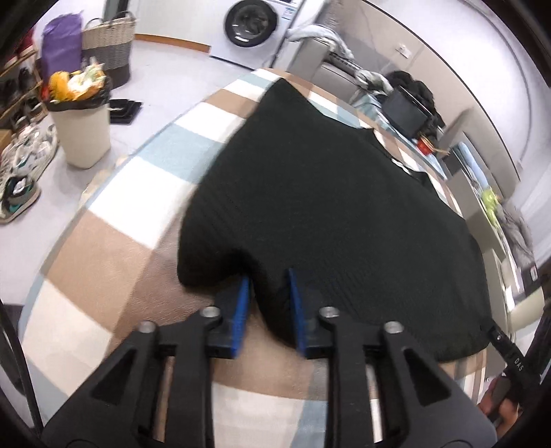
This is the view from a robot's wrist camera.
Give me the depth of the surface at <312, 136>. Close to 0.228 meters.
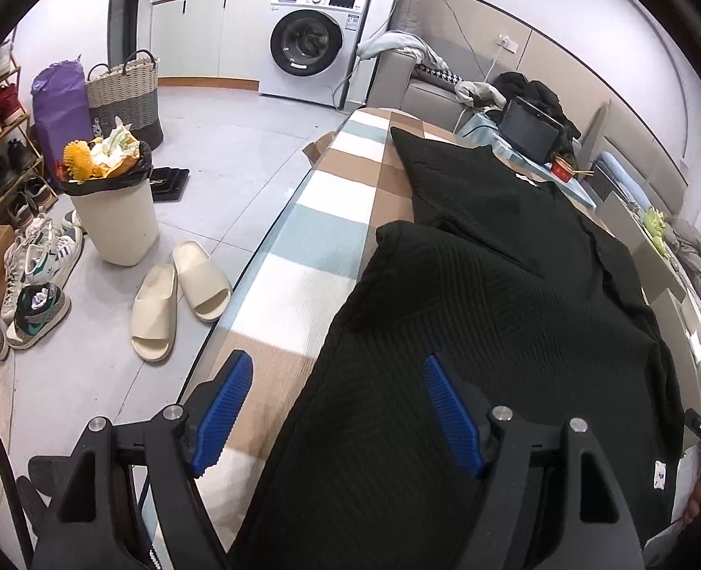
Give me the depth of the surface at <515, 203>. Close to 0.380 meters.
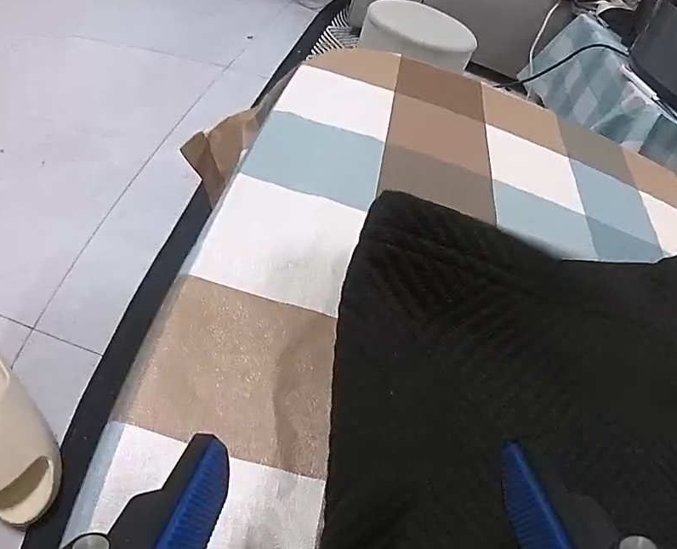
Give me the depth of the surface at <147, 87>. Close to 1.237 meters.
